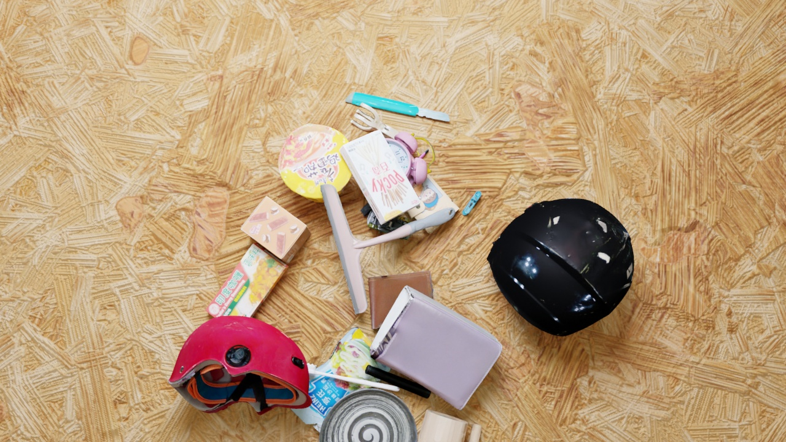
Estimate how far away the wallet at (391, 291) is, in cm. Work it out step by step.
Edges: (368, 296), (433, 296)
Actual size ≈ 12.2 cm
Size in the image = 433 - 368 = 65 px
Focal length ≈ 560 px
Distance from the camera = focal length · actual size / size in the image = 560 · 12.2 / 65 = 105.1 cm
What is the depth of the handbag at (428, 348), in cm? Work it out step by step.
Edges: (385, 318), (485, 377)
Actual size ≈ 21.0 cm
Size in the image = √((485 - 385)² + (377 - 318)²) = 116 px
Distance from the camera = focal length · actual size / size in the image = 560 · 21.0 / 116 = 101.4 cm
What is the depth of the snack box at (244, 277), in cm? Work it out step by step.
Edges: (262, 249), (213, 316)
Actual size ≈ 15.5 cm
Size in the image = √((262 - 213)² + (316 - 249)²) = 83 px
Distance from the camera = focal length · actual size / size in the image = 560 · 15.5 / 83 = 104.6 cm
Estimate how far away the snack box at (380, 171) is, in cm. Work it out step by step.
Edges: (358, 137), (401, 214)
Actual size ≈ 15.8 cm
Size in the image = √((401 - 358)² + (214 - 137)²) = 88 px
Distance from the camera = focal length · actual size / size in the image = 560 · 15.8 / 88 = 100.5 cm
